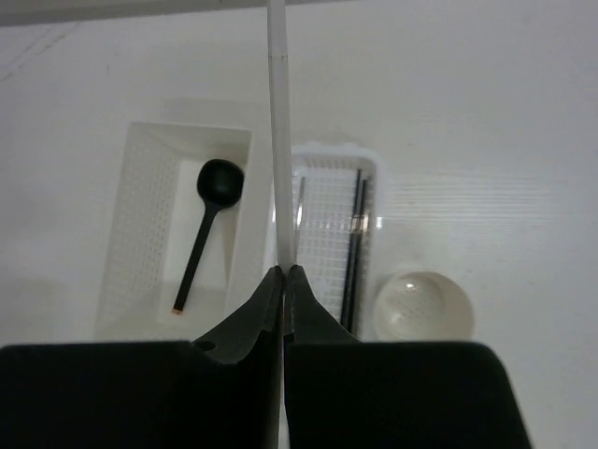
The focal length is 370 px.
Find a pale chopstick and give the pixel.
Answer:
[277,140]

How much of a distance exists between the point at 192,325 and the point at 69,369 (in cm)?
38.9

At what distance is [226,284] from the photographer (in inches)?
15.44

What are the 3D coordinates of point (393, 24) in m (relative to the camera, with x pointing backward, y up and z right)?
(-0.389, 0.215, 0.099)

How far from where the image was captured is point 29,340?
1.428 ft

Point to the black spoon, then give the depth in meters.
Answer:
[210, 210], 0.360 meters

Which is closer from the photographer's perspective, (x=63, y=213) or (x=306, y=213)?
(x=306, y=213)

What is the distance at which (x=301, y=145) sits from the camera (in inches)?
14.06

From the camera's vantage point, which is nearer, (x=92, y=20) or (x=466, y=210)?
(x=466, y=210)

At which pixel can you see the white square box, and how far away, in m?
(140, 234), 0.363 m

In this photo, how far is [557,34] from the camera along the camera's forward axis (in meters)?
0.360

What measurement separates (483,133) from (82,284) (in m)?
0.470

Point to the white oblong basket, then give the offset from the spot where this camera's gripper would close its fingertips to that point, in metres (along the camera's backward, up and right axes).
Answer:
(327, 187), offset (-0.235, 0.060, 0.033)

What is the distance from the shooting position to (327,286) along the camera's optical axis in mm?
376

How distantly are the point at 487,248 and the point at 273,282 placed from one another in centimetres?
30.0

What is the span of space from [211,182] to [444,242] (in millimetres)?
234

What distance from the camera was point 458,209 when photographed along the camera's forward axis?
0.362 m

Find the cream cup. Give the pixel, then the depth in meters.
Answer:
(422,307), 0.358 meters

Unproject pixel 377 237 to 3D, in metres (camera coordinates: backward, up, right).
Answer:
(-0.373, -0.010, 0.077)

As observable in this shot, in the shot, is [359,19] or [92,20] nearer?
[359,19]

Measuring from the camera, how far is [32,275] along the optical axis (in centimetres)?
44.2

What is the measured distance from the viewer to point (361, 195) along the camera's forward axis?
37.7 centimetres
